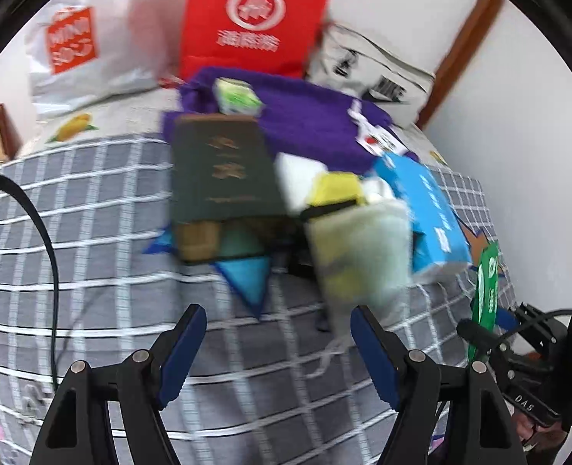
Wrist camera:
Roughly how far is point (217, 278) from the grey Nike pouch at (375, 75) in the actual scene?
roughly 47.3 centimeters
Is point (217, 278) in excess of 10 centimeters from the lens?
yes
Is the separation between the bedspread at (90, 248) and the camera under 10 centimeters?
no
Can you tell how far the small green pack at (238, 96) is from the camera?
27.8 centimeters.
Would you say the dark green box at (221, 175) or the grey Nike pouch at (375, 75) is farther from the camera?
The grey Nike pouch.
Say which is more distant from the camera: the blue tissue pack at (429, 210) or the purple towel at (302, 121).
The purple towel sits farther back.
